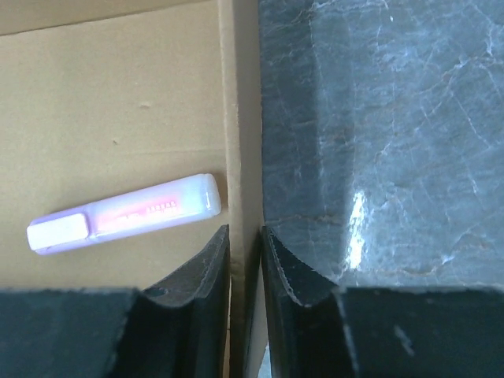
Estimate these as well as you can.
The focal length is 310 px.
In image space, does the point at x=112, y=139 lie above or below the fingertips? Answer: above
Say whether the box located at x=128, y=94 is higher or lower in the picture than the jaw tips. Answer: higher
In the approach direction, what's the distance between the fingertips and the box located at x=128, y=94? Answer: 7.2 centimeters
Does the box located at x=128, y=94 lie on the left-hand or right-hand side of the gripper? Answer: left
